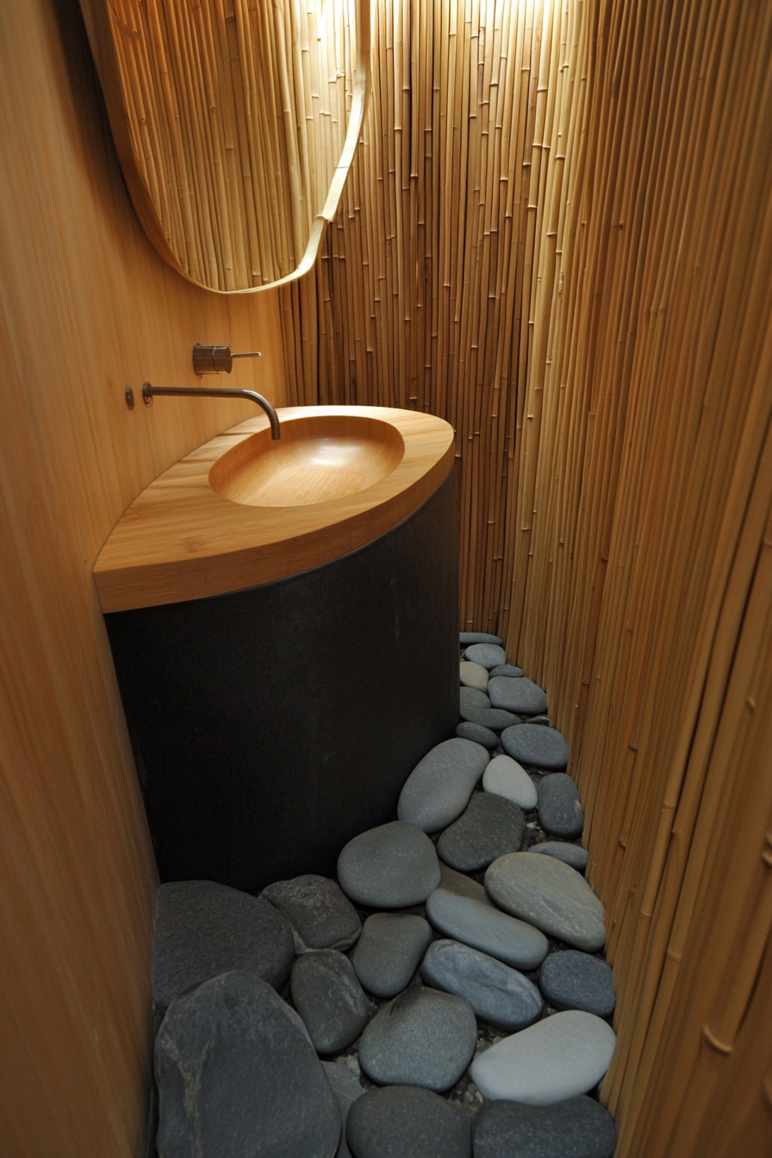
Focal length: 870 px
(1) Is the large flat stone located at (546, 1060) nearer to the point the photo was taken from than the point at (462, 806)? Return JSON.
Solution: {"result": true}
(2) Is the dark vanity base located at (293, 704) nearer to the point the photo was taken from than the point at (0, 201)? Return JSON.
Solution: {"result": false}
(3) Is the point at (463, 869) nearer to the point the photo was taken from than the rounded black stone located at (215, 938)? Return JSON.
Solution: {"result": false}
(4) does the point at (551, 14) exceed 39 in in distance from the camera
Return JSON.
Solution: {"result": true}
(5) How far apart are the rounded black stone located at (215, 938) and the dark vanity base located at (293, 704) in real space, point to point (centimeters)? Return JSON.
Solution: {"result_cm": 38.2}
